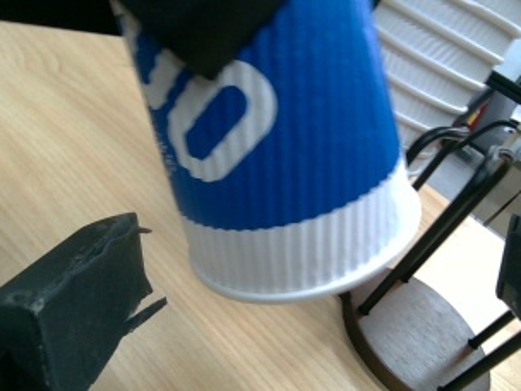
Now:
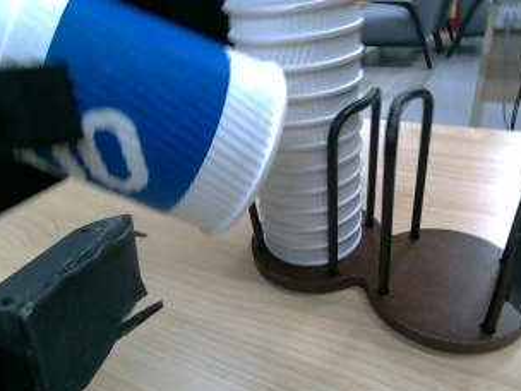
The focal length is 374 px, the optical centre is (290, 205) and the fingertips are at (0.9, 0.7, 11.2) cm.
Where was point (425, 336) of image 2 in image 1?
[385, 369]
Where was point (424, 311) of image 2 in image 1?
[393, 347]
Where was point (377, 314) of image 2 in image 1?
[346, 329]
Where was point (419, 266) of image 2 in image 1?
[401, 306]
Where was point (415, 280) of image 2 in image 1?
[394, 316]
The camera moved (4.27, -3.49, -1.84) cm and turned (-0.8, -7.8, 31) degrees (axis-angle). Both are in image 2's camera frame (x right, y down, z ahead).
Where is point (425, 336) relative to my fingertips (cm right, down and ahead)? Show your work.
In image 1: (385, 369)
Lens distortion: small
With the camera's turn undone = (385, 369) rotated by (0.8, 7.8, -31) degrees = (514, 283)
Disparity in x = 514 - 425 = 89 px
Pixels from centre = 514 - 290 = 224 px
Depth = (focal length * move right - pixels from centre * move ahead) / disparity = (374 * 4.27 - 224 * (-1.84)) / 89 = (1596.98 - (-412.16)) / 89 = 2009.14 / 89 = 22.6 cm
Right of the camera ≈ 8.3 cm
Down from the camera ≈ 8.0 cm
Offset = (right, down, depth) - fingertips = (8.3, 8.0, 22.6) - (0.9, 0.7, 11.2) = (7.4, 7.3, 11.4) cm
Would the fingertips close on that exact spot? no
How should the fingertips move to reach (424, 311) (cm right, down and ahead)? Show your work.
In image 1: (393, 347)
Lens distortion: small
With the camera's turn undone = (393, 347) rotated by (0.8, 7.8, -31) degrees = (509, 258)
Disparity in x = 509 - 424 = 85 px
Pixels from centre = 509 - 290 = 219 px
Depth = (focal length * move right - pixels from centre * move ahead) / disparity = (374 * 4.27 - 219 * (-1.84)) / 85 = (1596.98 - (-402.96)) / 85 = 1999.94 / 85 = 23.5 cm
Right of the camera = (x - centre x) * depth / focal length = (424 - 290) * 23.5 / 374 = 8.4 cm
Down from the camera = (y - centre y) * depth / focal length = (311 - 205) * 23.5 / 374 = 6.7 cm
Offset = (right, down, depth) - fingertips = (8.4, 6.7, 23.5) - (0.9, 0.7, 11.2) = (7.5, 6.0, 12.3) cm
Would the fingertips close on that exact spot? no
